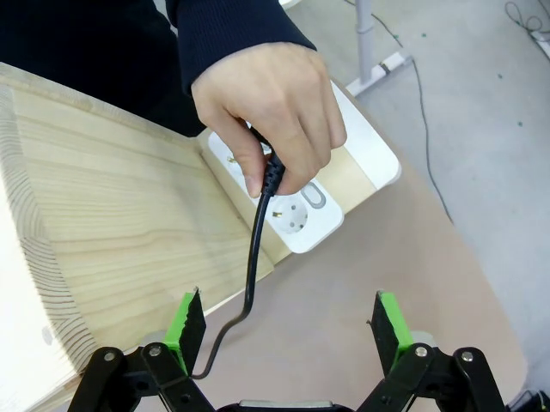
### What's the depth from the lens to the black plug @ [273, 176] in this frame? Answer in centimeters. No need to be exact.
20

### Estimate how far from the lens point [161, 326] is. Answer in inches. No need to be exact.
6

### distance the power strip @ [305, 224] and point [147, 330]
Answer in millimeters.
209

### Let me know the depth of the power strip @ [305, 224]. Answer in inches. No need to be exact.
13

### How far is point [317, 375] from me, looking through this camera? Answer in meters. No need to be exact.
0.40

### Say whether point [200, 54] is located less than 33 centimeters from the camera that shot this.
yes

